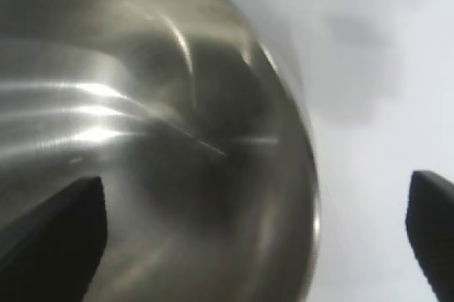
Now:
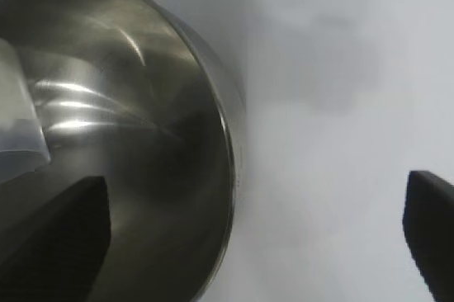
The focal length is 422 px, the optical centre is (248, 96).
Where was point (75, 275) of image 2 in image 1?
on the gripper
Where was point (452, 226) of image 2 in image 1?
on the gripper
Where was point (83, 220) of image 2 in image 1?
on the gripper
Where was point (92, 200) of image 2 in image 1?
on the gripper
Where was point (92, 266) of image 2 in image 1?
on the gripper
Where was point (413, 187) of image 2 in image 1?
on the gripper
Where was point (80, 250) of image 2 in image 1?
on the gripper
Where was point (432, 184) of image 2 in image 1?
on the gripper
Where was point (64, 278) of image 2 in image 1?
on the gripper
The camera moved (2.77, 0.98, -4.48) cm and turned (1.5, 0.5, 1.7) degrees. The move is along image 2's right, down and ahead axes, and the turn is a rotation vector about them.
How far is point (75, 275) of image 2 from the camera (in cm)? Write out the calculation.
Match in image 1: it moves with the camera, so can't triangulate
Depth by eye ≈ 10.2 cm
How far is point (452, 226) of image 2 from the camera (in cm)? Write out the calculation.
Match in image 1: it moves with the camera, so can't triangulate
Depth by eye ≈ 9.7 cm
